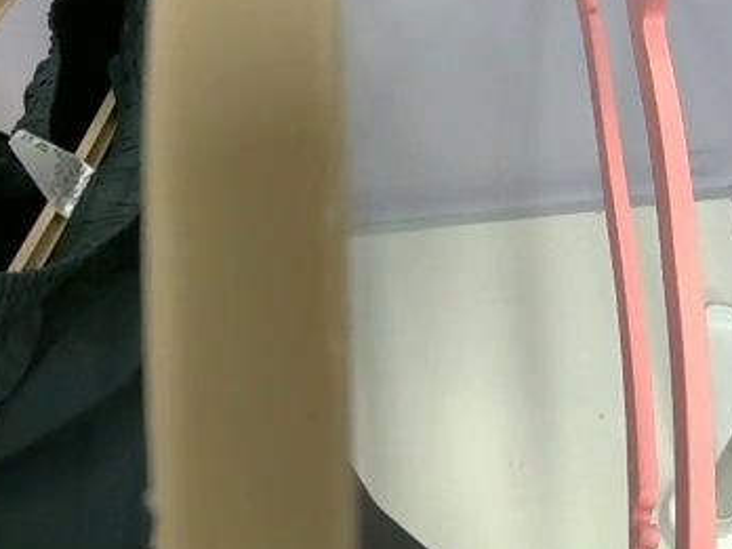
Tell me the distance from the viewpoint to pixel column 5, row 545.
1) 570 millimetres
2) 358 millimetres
2
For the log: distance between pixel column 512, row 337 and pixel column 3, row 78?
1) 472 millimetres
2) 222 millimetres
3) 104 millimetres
1
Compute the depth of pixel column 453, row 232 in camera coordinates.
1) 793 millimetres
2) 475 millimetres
1
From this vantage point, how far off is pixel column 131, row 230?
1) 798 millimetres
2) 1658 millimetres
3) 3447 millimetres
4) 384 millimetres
4
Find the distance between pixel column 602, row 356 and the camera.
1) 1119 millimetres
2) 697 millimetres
2
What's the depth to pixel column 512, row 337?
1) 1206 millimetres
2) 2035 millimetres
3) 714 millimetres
3
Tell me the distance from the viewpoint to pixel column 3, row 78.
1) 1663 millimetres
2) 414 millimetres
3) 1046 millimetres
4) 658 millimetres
4
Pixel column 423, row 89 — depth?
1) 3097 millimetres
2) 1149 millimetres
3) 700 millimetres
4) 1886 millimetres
3
